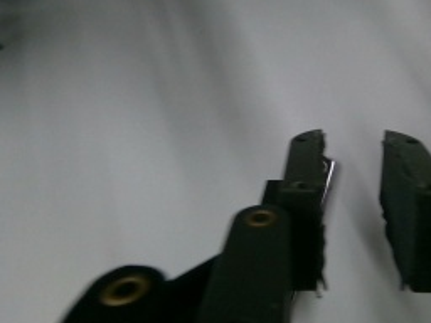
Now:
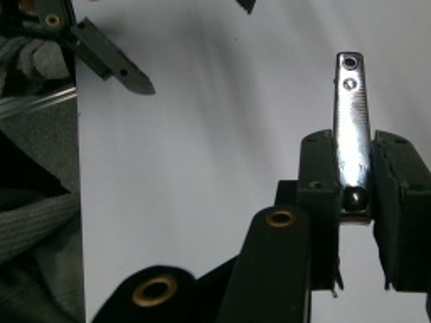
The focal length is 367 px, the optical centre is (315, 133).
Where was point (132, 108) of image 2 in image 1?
[55, 99]
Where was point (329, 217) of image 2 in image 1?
on the gripper
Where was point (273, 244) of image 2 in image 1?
on the gripper
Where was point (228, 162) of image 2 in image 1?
[205, 167]
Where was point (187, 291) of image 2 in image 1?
on the gripper
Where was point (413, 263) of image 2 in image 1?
on the gripper
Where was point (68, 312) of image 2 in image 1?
out of view
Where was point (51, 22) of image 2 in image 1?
moved
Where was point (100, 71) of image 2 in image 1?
moved
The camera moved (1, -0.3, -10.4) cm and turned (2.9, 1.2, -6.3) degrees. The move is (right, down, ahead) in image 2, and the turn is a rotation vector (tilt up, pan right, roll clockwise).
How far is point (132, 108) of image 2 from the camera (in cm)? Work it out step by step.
Match in image 1: (55, 99)
Lens distortion: small
Corrected for the turn = (55, 99) rotated by (-2.9, -1.2, 6.3) degrees = (49, 88)
Parallax in x = 49 - 132 = -83 px
Pixels from centre = 49 - 315 = -266 px
Depth = (focal length · move right - pixels from centre · move ahead) / parallax = (367 · 1 - (-266) · (-10.4)) / (-83) = (367 - 2766.4) / (-83) = -2399.4 / (-83) = 28.9 cm
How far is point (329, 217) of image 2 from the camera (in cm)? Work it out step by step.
Match in image 1: it moves with the camera, so can't triangulate
Estimated depth ≈ 7.7 cm
